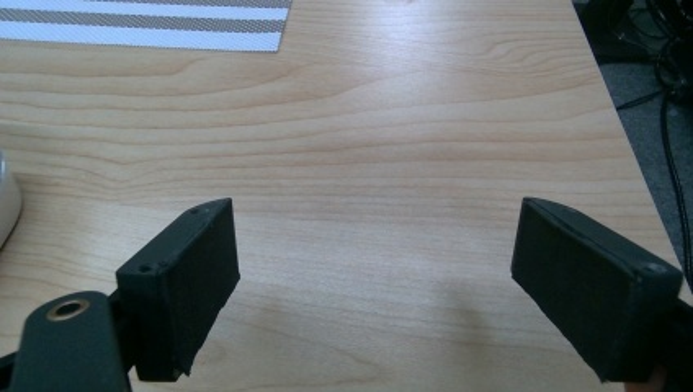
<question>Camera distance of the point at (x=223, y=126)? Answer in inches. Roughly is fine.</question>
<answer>I'd say 6 inches.</answer>
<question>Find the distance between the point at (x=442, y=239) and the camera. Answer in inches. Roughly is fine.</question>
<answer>It's about 5 inches away.</answer>
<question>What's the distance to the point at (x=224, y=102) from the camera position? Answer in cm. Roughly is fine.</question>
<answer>The depth is 16 centimeters.</answer>
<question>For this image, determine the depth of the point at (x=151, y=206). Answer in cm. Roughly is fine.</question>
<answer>Looks like 13 centimeters.</answer>
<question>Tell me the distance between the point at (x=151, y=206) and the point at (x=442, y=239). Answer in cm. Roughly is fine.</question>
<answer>Just about 11 centimeters.</answer>
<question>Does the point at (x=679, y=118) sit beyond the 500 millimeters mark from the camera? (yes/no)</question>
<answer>Yes</answer>
